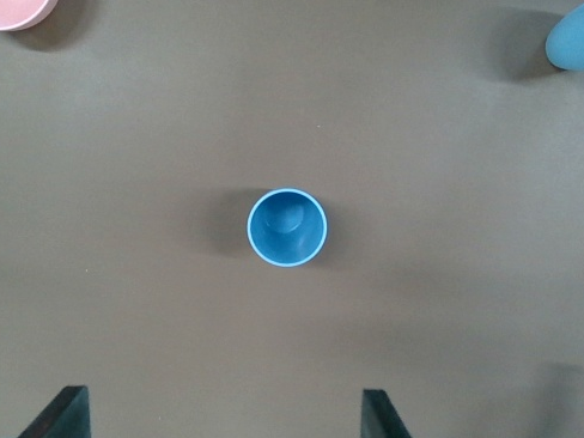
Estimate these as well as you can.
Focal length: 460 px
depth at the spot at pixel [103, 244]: 560 mm
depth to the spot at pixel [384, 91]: 547 mm
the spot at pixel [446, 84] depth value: 550 mm
